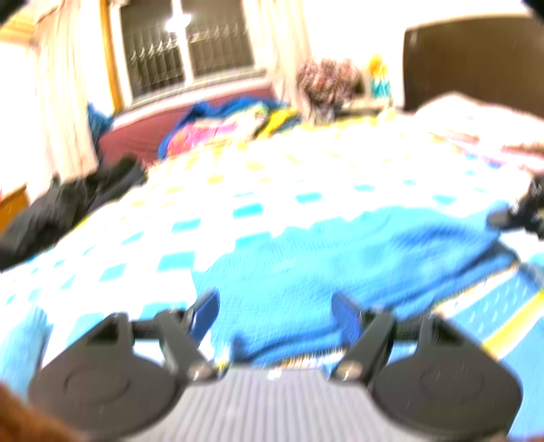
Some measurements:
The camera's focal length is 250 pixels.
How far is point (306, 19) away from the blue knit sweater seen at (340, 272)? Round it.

253 cm

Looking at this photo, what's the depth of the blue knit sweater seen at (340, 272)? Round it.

Looks like 22 cm.

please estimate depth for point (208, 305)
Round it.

Approximately 12 cm.

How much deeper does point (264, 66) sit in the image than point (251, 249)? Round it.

143 cm.

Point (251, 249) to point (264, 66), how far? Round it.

approx 200 cm

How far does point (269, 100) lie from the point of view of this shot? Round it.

Roughly 184 cm.

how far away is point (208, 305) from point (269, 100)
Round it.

About 206 cm, straight-line.

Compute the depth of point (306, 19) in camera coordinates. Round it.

Its depth is about 170 cm.

